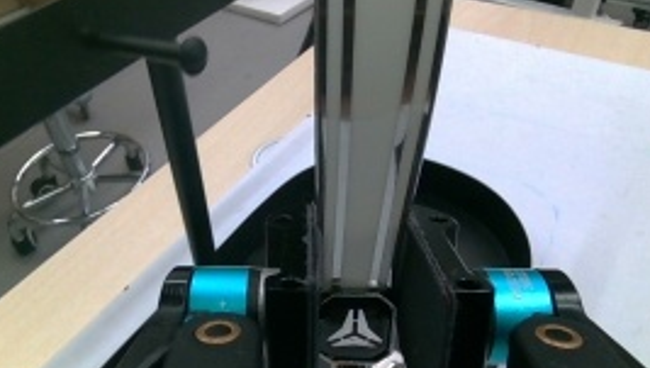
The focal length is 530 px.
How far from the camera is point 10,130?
130mm

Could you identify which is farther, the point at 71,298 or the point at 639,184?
the point at 639,184

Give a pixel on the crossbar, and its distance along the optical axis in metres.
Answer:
[35,79], 0.133 metres

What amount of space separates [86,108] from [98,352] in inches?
62.65

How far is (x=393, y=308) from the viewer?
0.093m

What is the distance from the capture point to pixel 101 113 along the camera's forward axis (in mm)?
1713

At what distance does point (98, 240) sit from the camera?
0.364 metres

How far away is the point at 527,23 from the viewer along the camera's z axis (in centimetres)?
58.7

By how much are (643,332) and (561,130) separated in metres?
0.176

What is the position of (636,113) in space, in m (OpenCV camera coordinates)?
(0.239, -0.053, 0.419)

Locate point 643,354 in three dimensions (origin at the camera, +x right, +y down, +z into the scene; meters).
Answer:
(0.160, 0.086, 0.265)

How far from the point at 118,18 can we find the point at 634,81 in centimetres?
43.7

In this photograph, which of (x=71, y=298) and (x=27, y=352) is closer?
(x=27, y=352)

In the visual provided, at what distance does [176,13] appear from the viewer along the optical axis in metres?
0.167

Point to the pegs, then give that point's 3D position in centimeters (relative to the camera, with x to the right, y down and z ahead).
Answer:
[191, 49], at (-3.1, -3.1, 12.3)

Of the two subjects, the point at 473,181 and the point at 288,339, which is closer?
the point at 288,339

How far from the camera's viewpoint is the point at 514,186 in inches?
14.24

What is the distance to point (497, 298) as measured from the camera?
0.241 ft
